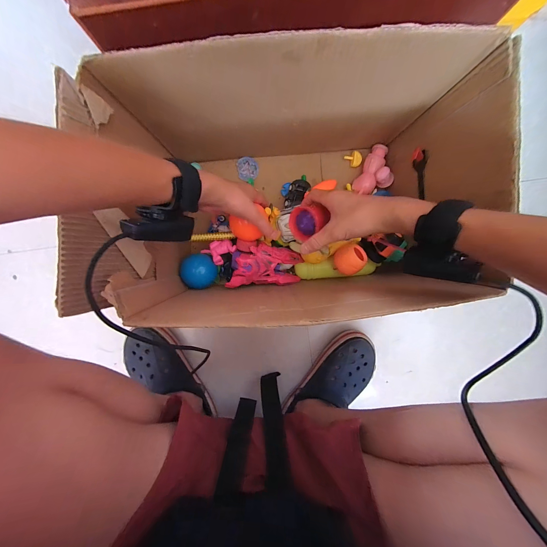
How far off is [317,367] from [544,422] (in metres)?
0.344

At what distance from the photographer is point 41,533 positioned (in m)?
0.130

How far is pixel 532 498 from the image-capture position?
0.453ft

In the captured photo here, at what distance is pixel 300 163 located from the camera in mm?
469

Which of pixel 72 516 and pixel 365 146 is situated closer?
pixel 72 516

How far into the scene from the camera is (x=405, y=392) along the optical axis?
1.661 feet

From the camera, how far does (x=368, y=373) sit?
1.532 feet

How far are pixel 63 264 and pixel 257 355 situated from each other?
38.2 cm

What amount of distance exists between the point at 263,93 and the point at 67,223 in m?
0.276

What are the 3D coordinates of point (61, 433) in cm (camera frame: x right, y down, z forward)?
(-12.8, 9.7, 14.1)

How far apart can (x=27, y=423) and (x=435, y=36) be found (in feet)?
1.425

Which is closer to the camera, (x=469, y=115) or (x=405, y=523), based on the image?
(x=405, y=523)

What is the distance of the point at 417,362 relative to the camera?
50.1cm

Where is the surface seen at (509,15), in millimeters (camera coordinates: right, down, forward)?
(424, -462, 417)

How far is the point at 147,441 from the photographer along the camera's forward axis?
0.662 ft

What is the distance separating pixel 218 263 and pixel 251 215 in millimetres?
133

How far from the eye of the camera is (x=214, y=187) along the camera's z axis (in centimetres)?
27.0

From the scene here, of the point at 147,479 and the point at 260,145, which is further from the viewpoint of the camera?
the point at 260,145

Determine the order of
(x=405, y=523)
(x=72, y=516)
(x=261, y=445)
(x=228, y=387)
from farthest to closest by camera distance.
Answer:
(x=228, y=387)
(x=261, y=445)
(x=405, y=523)
(x=72, y=516)

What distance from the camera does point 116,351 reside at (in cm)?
49.7

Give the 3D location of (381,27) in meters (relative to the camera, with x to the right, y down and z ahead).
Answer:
(0.102, -0.232, 0.219)

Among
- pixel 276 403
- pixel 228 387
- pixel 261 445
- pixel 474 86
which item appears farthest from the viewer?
pixel 228 387

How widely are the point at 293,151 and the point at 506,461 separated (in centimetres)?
46.0
